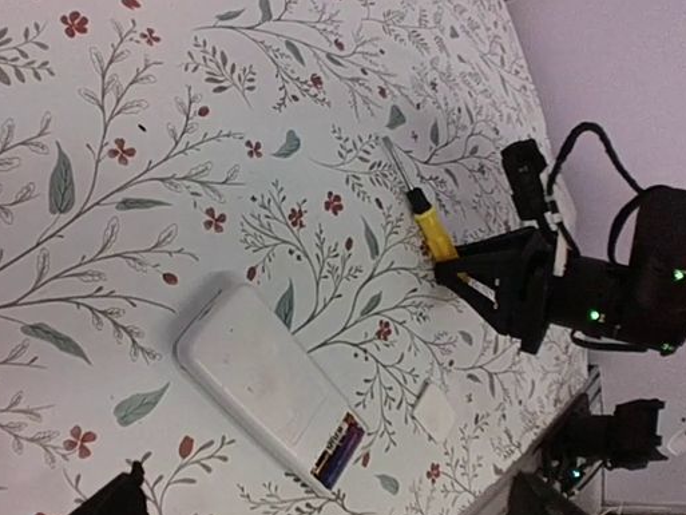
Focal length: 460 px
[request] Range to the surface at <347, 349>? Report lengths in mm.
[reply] 292 millimetres
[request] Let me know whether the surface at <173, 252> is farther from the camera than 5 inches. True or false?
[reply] true
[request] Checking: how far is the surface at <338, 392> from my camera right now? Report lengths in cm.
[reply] 26.2 centimetres
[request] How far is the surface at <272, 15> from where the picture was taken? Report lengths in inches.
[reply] 11.6 inches
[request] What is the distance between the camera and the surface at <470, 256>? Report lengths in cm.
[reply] 36.1 centimetres
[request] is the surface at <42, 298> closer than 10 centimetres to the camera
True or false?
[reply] false
